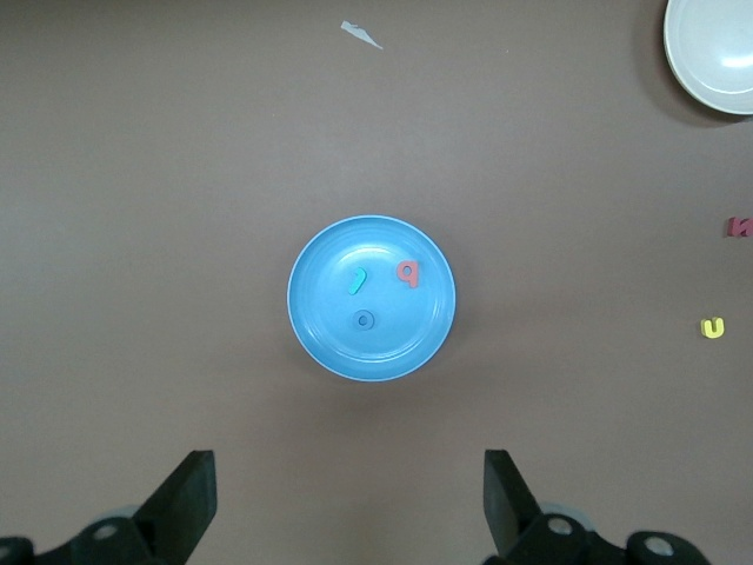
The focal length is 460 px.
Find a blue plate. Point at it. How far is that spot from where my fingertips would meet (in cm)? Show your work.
Where the fingertips would meet: pixel (351, 460), depth ~ 16.4 cm
Blue plate: pixel (318, 341), depth ~ 55.1 cm
Ahead = object depth - fingertip depth = 55.1 - 16.4 = 38.7 cm
Right of the fingertips ~ -6.4 cm
Down from the fingertips ~ 0.3 cm
Distance = sqrt(ahead**2 + right**2 + down**2) = sqrt(38.7**2 + (-6.4)**2 + 0.3**2) = 39.2 cm
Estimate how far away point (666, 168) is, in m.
0.542
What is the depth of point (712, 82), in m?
0.524
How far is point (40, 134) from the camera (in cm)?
53.6
